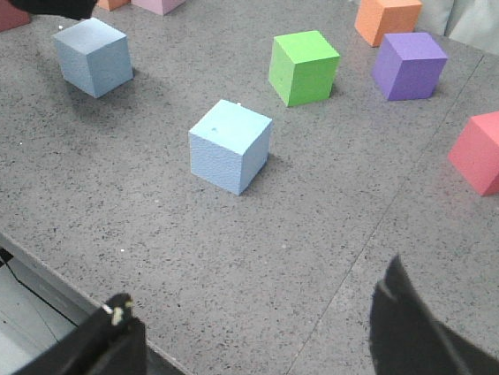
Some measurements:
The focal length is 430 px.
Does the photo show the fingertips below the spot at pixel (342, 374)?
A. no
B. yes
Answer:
A. no
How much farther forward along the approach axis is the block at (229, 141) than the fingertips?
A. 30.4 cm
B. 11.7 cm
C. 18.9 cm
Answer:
A. 30.4 cm
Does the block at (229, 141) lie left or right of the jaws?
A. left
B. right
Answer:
A. left
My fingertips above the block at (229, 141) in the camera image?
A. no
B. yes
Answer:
A. no
